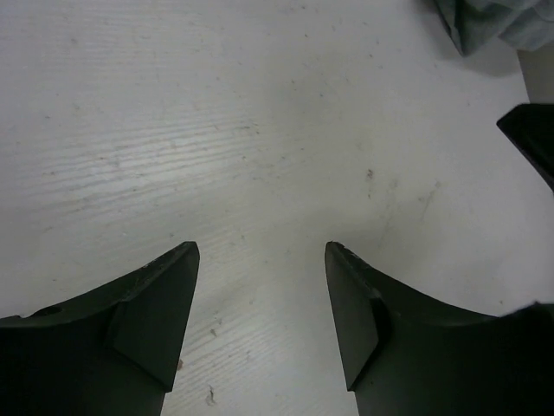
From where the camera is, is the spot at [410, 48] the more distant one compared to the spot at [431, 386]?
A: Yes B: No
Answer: A
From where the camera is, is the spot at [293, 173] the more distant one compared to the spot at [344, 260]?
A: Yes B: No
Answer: A
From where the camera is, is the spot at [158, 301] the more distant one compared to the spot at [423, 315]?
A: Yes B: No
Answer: A
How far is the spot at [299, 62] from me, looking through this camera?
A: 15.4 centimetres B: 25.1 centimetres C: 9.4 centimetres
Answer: B
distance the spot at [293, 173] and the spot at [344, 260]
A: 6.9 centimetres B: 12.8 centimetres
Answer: B
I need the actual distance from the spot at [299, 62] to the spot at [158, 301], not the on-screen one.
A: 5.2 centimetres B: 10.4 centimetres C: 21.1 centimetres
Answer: C
